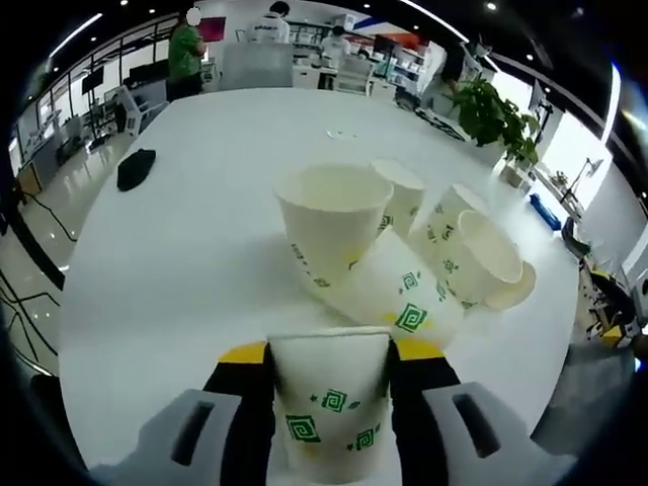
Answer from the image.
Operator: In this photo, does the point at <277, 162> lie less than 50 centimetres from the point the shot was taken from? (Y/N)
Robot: Y.
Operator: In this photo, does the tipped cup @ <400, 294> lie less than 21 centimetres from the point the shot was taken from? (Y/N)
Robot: Y.
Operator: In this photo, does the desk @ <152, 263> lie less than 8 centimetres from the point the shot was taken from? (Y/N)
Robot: N.
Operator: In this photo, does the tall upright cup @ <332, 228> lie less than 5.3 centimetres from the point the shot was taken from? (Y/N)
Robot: N.
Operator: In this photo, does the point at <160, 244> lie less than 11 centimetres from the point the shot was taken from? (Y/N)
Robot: N.
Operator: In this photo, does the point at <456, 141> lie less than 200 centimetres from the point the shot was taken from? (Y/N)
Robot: Y.
